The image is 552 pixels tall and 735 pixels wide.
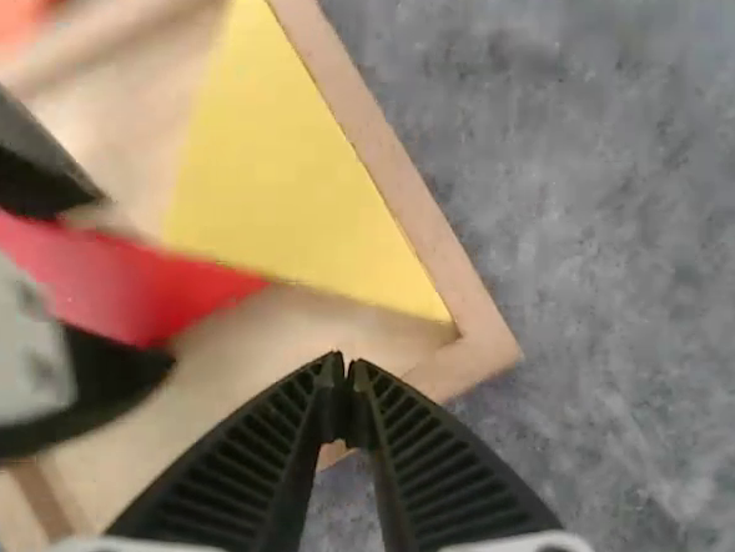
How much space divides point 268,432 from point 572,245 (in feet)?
0.28

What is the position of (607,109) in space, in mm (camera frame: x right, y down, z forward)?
(60, -41, 139)

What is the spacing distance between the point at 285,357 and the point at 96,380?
0.05 metres

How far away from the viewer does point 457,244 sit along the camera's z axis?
0.13 m

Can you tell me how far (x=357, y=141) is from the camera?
137 mm

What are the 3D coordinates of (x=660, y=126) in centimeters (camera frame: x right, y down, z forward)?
(7.3, -3.7, 13.8)

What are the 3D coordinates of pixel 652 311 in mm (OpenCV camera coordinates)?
(69, 9, 135)

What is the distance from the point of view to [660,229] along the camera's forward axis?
136 mm

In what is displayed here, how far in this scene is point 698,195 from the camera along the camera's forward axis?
0.14 metres

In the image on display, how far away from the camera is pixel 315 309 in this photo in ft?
0.46

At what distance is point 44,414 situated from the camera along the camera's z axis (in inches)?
3.29

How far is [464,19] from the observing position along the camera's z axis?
0.462 feet

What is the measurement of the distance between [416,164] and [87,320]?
3.41 inches

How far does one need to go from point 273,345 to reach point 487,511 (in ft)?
0.23

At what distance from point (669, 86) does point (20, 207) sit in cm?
15.4

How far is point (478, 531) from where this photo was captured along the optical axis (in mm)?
80

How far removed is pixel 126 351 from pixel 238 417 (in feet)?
0.10

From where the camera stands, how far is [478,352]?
13.2 centimetres
